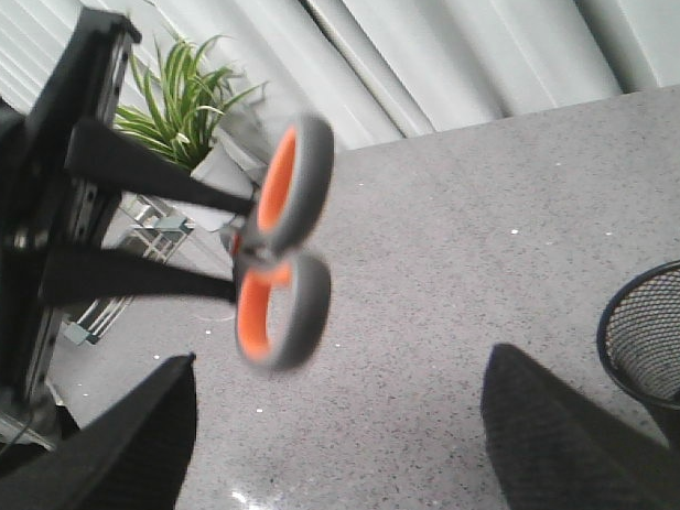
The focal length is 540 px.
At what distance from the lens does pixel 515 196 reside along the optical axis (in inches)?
22.69

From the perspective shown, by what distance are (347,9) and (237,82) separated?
326 millimetres

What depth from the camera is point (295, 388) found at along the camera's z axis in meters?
0.600

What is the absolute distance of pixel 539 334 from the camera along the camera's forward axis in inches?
17.23

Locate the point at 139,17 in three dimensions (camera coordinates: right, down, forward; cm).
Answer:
(-35.9, -42.7, 96.7)

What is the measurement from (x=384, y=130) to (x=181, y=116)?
0.402m

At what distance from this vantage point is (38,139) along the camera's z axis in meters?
0.205

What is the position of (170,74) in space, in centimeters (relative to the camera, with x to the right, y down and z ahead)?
(-30.8, -32.8, 97.8)

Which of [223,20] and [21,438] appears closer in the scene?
[21,438]

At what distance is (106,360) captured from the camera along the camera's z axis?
106.8 cm

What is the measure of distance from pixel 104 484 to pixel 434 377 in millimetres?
428

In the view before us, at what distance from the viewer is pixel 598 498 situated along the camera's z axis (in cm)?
6.9

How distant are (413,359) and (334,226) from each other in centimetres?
34.6

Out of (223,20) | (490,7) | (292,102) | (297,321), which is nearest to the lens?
(297,321)

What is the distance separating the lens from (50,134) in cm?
20.9

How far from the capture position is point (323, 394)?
56.0cm

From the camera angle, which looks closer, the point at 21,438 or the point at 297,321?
the point at 297,321

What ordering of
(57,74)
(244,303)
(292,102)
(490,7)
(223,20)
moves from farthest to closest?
(292,102) → (223,20) → (490,7) → (57,74) → (244,303)

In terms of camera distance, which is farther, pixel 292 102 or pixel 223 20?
pixel 292 102

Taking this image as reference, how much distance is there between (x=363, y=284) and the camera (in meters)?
0.652

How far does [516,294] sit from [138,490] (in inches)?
17.34

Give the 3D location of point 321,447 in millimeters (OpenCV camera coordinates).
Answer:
(-17, 180, 512)

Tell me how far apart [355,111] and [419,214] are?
275mm
